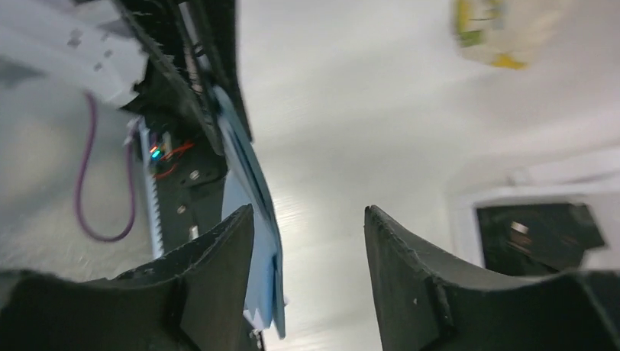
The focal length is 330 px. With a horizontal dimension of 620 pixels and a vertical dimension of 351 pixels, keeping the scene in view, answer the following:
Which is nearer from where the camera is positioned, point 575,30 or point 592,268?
point 592,268

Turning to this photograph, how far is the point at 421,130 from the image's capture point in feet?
1.513

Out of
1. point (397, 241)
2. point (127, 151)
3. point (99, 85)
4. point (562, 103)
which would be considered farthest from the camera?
point (127, 151)

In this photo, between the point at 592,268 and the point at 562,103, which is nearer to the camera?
the point at 592,268

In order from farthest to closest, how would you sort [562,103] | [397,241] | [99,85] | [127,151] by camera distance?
[127,151], [562,103], [99,85], [397,241]

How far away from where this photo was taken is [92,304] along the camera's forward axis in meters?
0.045

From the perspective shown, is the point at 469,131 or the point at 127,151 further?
the point at 127,151

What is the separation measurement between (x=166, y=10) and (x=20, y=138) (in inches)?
24.32

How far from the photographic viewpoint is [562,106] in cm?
44.2

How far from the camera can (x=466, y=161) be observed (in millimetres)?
441

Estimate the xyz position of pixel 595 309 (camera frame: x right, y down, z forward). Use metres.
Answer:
(0.028, 0.013, 0.032)

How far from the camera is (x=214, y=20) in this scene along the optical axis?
0.417 ft

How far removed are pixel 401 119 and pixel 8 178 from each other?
634 millimetres

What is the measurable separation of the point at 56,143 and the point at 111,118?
4.01 inches

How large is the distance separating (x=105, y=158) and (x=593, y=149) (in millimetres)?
700

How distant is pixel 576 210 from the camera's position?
38.3cm

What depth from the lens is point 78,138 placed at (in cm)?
54.1

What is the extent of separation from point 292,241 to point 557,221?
1.061 ft

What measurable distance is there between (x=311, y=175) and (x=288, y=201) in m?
0.048

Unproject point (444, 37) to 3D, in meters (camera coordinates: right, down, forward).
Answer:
(0.203, -0.209, 0.493)

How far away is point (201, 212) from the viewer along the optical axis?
0.474m

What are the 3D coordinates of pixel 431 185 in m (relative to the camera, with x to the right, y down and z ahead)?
(0.163, 0.013, 0.439)

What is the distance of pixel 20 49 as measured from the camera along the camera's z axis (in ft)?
0.989
